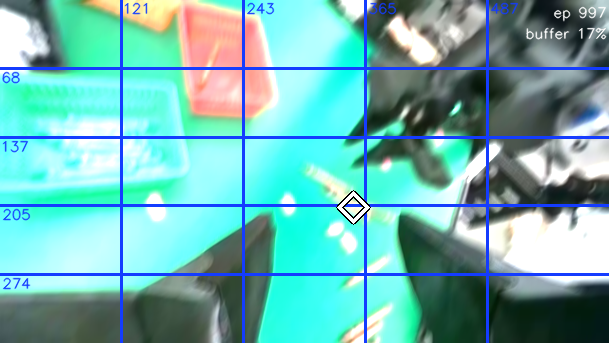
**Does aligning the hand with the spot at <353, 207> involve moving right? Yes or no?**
Yes.

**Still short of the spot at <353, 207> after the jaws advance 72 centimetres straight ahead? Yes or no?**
No.

